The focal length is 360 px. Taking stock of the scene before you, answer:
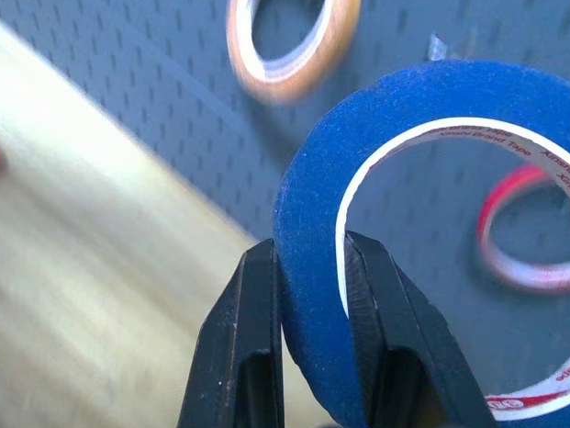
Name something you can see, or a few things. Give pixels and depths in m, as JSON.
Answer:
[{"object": "blue tape", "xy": [313, 203], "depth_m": 0.092}]

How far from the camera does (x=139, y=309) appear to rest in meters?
0.264

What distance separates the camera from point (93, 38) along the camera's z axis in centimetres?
31.7

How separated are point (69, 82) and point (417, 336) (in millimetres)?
405

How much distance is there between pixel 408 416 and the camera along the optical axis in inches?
2.51

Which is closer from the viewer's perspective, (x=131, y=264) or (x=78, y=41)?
(x=131, y=264)

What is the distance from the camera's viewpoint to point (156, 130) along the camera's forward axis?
1.100 ft

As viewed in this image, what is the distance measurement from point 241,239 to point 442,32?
235mm

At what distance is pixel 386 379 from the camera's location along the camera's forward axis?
64 millimetres

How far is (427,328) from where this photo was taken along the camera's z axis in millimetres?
64

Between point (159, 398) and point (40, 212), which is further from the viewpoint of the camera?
point (40, 212)

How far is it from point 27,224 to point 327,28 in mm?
247

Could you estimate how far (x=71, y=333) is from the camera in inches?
9.02

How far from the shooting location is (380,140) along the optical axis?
9.6 cm

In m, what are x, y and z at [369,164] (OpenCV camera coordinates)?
(0.022, -0.013, 0.094)

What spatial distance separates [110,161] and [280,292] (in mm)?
307

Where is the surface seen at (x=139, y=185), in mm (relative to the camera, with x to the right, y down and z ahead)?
(-137, -26, 337)

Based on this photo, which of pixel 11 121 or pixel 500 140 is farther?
pixel 11 121
